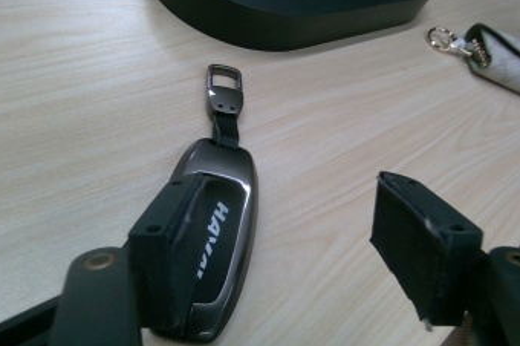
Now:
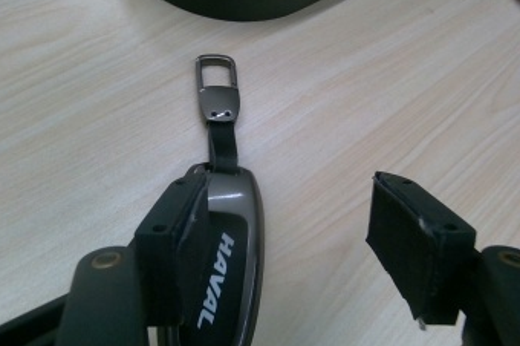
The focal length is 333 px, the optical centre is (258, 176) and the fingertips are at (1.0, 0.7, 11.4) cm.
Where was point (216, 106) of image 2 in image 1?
[223, 101]
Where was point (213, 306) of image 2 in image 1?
[203, 263]
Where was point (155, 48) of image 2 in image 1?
[173, 54]
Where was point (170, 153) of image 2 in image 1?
[176, 134]
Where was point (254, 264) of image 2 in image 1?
[246, 230]
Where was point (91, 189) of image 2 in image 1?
[99, 150]
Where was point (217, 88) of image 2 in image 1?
[225, 89]
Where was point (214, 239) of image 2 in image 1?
[210, 207]
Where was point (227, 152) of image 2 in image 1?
[230, 134]
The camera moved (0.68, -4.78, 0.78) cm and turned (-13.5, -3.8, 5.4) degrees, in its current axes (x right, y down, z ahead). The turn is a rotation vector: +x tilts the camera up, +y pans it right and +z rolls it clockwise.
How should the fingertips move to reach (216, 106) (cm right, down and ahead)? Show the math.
Match in image 1: (223, 101)
Lens distortion: small
Without the rotation = (223, 101) rotated by (13.5, 3.8, -5.4) degrees = (232, 16)
Parallax in y = 16 - 106 = -90 px
Pixels from centre = 16 - 176 = -160 px
Depth = (focal length × move down - pixels from centre × move ahead) / parallax = (333 × (-4.78) - (-160) × 0.78) / (-90) = (-1591.74 - (-124.8)) / (-90) = -1466.94 / (-90) = 16.3 cm
Right of the camera = (x - centre x) × depth / focal length = (216 - 258) × 16.3 / 333 = -2.1 cm
Down from the camera = (y - centre y) × depth / focal length = (106 - 176) × 16.3 / 333 = -3.4 cm
Offset = (right, down, depth) - fingertips = (-2.1, -3.4, 16.3) - (1.0, 0.7, 11.4) = (-3.1, -4.1, 4.9) cm
Between the fingers? no
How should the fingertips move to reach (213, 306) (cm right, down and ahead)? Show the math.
Match in image 1: (203, 263)
Lens distortion: small
Without the rotation = (203, 263) rotated by (13.5, 3.8, -5.4) degrees = (231, 186)
Parallax in y = 186 - 306 = -120 px
Pixels from centre = 186 - 176 = 10 px
Depth = (focal length × move down - pixels from centre × move ahead) / parallax = (333 × (-4.78) - 10 × 0.78) / (-120) = (-1591.74 - 7.8) / (-120) = -1599.54 / (-120) = 13.3 cm
Right of the camera = (x - centre x) × depth / focal length = (213 - 258) × 13.3 / 333 = -1.8 cm
Down from the camera = (y - centre y) × depth / focal length = (306 - 176) × 13.3 / 333 = 5.2 cm
Offset = (right, down, depth) - fingertips = (-1.8, 5.2, 13.3) - (1.0, 0.7, 11.4) = (-2.8, 4.5, 1.9) cm
Between the fingers? no
